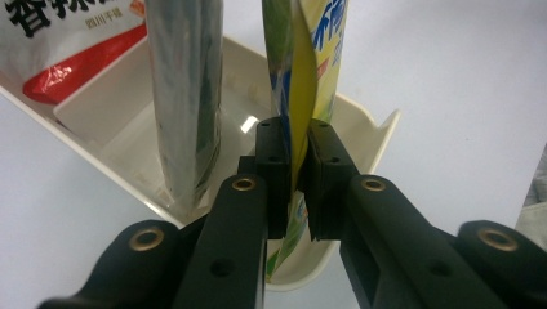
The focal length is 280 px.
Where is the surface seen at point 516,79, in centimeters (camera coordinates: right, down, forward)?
(25.2, -7.9, 28.8)

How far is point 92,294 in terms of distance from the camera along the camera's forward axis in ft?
0.156

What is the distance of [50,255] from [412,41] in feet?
1.273

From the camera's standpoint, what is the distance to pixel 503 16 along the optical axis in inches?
13.02

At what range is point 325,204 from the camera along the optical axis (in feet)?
0.275

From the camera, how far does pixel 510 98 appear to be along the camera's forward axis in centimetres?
27.7

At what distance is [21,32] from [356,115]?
0.715ft

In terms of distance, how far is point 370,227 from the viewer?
64 mm

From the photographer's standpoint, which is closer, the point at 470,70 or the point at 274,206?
the point at 274,206

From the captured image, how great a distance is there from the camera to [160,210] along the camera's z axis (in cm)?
12.7

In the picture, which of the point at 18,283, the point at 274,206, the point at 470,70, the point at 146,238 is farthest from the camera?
the point at 470,70

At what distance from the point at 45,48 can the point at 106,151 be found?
0.087 m

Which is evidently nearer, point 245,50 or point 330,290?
point 330,290

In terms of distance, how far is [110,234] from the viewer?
0.209 metres

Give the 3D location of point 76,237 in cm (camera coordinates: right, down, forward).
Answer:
(-14.7, 6.2, 20.7)

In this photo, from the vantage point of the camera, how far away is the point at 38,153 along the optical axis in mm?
238

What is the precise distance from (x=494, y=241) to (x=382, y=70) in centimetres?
26.1

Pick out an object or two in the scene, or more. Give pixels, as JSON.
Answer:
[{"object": "yellow pouch", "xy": [319, 53]}]
